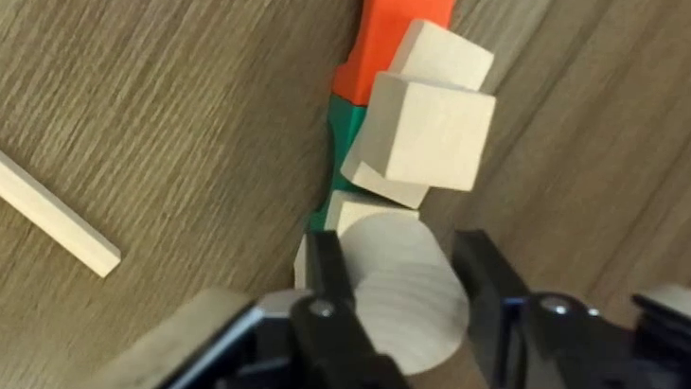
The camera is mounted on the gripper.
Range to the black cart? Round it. This photo doesn't show any black cart.
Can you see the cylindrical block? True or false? True
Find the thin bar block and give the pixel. (x=37, y=205)
